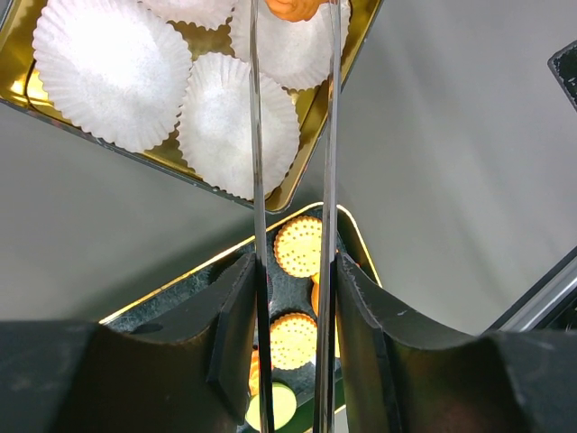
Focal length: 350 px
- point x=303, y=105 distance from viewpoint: 0.257 metres
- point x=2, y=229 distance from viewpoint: 0.225 metres
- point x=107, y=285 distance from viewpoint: 0.252 metres
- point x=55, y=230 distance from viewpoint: 0.235 metres
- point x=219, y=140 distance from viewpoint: 0.240 metres
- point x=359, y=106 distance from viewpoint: 0.284 metres
